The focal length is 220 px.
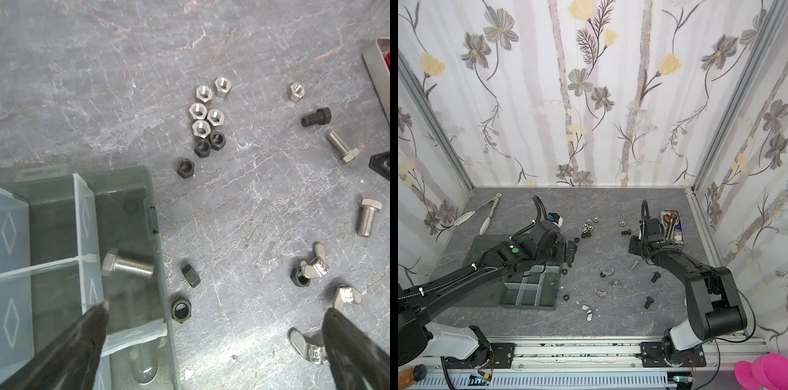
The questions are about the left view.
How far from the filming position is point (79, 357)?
8.3 cm

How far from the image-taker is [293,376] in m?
0.242

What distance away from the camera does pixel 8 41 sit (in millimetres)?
303

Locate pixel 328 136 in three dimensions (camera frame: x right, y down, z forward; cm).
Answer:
(21.5, -8.9, 33.2)

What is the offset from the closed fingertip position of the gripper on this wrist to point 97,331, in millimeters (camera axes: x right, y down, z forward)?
(-47, 2, -1)

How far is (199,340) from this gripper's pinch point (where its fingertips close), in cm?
17.6

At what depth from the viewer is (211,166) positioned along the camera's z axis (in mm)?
294

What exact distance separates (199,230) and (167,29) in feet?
0.973

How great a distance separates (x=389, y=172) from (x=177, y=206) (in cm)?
25.4

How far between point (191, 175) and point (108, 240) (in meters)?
0.120

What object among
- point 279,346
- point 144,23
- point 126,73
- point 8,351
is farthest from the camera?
point 144,23

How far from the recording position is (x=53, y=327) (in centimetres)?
22.7

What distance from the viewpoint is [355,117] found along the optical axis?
0.350 meters

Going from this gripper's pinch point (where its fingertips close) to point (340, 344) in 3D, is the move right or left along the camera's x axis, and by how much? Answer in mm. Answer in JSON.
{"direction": "right", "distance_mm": 45}

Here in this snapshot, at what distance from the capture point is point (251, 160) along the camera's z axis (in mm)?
304

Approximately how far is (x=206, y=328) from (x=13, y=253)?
20.1cm

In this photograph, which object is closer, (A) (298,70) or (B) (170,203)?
(B) (170,203)

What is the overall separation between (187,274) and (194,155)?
14.3 centimetres

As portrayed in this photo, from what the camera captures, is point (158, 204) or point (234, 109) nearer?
point (158, 204)

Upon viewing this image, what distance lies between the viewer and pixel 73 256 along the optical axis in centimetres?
24.4

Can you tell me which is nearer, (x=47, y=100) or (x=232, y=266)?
(x=232, y=266)

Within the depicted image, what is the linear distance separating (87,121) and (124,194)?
0.338 ft

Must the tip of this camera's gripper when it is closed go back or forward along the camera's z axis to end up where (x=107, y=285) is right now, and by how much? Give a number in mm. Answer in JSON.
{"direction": "forward", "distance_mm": 145}

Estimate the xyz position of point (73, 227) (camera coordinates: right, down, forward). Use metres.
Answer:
(-0.132, 0.033, 0.252)

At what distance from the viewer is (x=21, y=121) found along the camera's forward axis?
0.278m

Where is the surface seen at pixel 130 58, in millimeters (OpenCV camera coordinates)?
(-91, -184, 321)

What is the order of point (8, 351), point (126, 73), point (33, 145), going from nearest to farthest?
1. point (8, 351)
2. point (33, 145)
3. point (126, 73)
